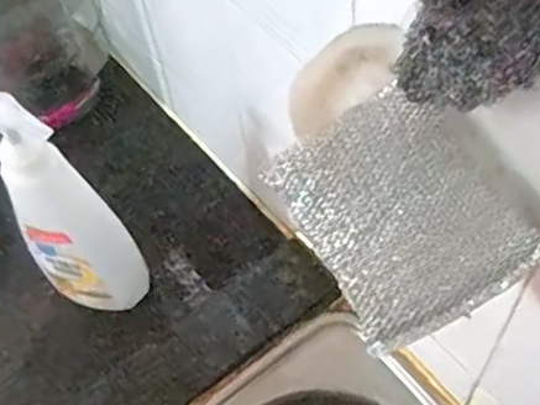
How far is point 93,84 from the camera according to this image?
82.1cm

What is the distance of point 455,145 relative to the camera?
34.8 cm

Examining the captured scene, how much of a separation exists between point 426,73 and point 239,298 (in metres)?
0.450

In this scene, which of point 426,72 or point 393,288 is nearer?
point 426,72

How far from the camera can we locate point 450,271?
33.4 cm

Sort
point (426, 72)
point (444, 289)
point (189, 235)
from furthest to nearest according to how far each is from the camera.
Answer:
point (189, 235) → point (444, 289) → point (426, 72)

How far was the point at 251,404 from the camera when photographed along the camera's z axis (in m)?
0.668

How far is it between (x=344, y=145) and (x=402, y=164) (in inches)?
1.18

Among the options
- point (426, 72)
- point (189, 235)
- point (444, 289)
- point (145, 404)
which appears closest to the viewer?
point (426, 72)

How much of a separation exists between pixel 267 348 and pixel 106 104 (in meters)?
0.344

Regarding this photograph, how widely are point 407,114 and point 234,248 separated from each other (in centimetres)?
41.7

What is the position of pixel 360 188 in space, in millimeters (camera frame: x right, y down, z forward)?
(43, -7, 350)

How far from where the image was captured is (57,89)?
80.9 cm

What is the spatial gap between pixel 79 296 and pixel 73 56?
272mm

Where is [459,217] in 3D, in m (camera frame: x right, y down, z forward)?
(0.087, 0.007, 0.336)

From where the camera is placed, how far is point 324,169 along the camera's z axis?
0.357 meters

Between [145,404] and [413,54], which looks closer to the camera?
[413,54]

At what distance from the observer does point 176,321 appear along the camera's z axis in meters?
0.710

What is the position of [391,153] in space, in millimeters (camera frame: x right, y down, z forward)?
(58, -23, 352)

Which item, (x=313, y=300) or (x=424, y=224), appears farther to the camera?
(x=313, y=300)

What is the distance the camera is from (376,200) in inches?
13.63

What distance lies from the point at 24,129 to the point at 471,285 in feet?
1.140

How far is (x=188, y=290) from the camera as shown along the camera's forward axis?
729mm
